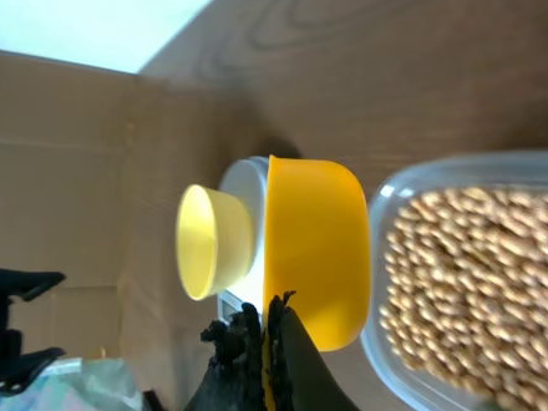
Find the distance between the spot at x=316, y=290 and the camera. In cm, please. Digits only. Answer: 11.7
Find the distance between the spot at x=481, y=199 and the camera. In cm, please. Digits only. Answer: 19.0
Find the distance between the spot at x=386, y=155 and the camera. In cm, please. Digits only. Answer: 31.2
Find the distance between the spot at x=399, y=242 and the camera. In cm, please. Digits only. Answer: 21.9
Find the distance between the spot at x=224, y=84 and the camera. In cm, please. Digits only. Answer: 58.2
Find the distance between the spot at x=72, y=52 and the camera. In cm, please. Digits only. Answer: 95.8
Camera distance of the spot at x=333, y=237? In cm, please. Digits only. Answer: 12.3
